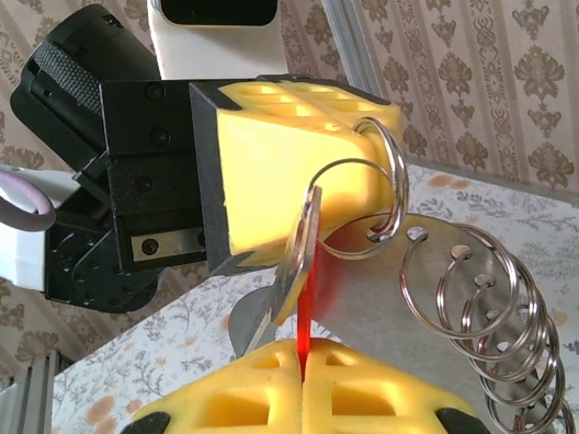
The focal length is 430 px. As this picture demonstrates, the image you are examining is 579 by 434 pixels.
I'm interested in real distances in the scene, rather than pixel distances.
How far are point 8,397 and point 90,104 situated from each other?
2.203ft

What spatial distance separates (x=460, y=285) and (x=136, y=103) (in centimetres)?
11.1

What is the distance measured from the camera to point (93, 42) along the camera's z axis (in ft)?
0.648

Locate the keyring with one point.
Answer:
(407, 288)

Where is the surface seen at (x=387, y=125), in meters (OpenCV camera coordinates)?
(0.023, -0.022, 0.101)

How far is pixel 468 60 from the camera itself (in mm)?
622

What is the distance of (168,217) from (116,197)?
2.0 centimetres

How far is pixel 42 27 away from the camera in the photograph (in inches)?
23.94

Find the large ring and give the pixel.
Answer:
[359,198]

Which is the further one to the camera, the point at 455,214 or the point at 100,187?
the point at 455,214

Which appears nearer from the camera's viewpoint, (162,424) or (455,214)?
(162,424)

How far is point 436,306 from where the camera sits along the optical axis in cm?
9.3

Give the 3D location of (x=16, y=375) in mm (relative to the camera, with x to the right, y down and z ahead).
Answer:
(-449, 261, 717)

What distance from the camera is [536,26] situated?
19.89 inches

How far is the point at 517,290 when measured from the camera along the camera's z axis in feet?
0.280

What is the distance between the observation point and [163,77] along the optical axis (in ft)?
0.524

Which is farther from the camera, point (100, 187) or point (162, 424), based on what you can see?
point (100, 187)

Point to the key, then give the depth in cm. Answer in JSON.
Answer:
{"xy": [297, 275], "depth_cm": 8.0}

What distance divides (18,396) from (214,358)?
1.128 feet

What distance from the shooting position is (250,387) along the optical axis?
7.3cm
